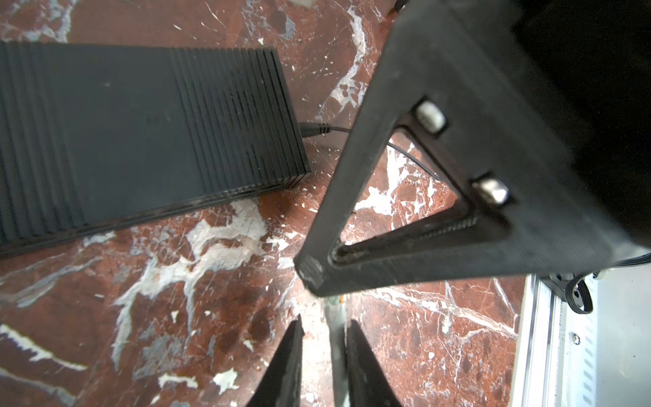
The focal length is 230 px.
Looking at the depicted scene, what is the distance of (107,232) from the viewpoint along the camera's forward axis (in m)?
0.100

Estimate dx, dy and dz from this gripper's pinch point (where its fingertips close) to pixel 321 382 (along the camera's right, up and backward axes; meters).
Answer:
(-0.001, -0.044, -0.035)

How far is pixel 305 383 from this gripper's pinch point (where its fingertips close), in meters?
0.053

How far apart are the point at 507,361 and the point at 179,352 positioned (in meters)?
0.250

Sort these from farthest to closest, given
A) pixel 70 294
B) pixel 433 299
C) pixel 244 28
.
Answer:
pixel 433 299
pixel 244 28
pixel 70 294

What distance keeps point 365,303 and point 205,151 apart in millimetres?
124

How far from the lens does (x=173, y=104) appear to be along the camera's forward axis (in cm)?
9.8

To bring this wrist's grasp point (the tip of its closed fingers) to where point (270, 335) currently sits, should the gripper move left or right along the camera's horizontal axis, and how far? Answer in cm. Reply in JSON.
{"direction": "left", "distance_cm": 2.8}

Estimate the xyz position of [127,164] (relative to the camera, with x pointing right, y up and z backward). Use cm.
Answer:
(-7.5, 1.4, -8.7)

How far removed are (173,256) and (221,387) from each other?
0.063m

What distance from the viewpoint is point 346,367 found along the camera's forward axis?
8.9 centimetres

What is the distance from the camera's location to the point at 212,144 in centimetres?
10.1

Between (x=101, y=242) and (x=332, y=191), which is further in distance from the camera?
(x=101, y=242)

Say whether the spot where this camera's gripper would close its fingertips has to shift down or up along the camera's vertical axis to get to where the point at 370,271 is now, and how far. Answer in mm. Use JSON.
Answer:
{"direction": "up", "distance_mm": 30}

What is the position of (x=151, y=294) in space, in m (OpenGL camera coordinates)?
(-0.079, -0.039, -0.105)

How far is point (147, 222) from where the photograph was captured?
107 mm

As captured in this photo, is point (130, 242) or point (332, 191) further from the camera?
point (130, 242)

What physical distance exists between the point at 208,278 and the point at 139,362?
0.040 metres

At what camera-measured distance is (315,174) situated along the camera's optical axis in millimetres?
150

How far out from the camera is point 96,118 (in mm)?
86

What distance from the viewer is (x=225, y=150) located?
0.103 meters

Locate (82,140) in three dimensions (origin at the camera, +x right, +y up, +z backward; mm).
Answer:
(-88, 21, -83)

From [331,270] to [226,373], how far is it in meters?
0.081

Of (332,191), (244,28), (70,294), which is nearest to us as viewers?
(332,191)

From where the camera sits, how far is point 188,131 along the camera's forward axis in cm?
9.8

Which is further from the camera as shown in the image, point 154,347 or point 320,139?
point 320,139
